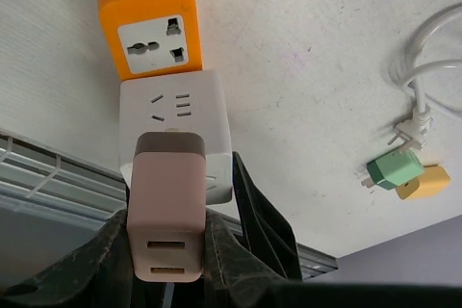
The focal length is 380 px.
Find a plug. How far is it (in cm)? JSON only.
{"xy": [147, 11], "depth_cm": 18.2}
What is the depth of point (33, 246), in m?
0.489
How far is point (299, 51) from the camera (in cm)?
26.6
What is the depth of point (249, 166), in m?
0.395
